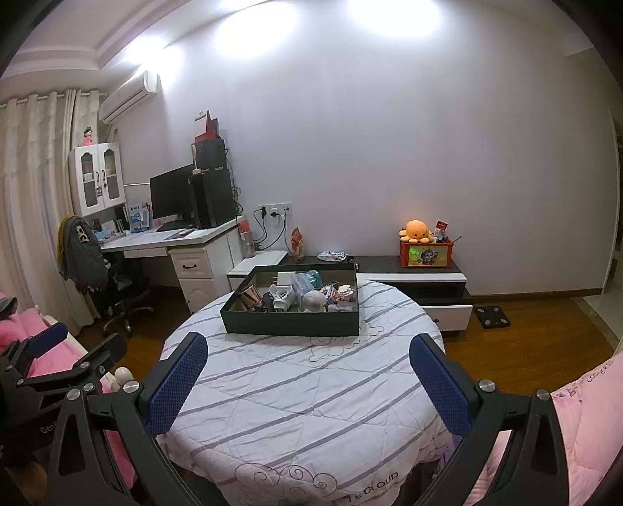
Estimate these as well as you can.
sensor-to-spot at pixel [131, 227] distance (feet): 6.5
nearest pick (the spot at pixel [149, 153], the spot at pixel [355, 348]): spot at pixel [355, 348]
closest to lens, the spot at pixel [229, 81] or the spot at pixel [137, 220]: spot at pixel [229, 81]
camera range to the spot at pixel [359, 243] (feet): 5.4
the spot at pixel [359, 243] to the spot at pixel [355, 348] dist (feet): 4.3
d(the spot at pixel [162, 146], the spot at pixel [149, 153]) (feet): 0.6
